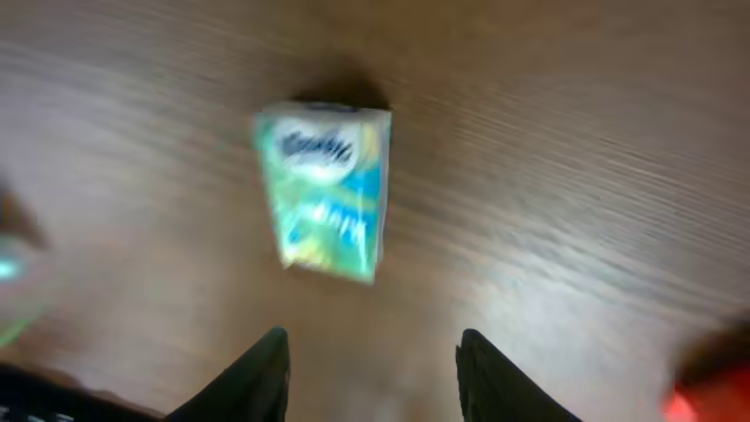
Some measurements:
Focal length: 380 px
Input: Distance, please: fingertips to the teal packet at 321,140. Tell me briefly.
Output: 7.9 cm, roughly.
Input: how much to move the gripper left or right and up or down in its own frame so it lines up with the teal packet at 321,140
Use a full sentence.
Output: The gripper should go 1.9 cm to the left and 3.6 cm up.
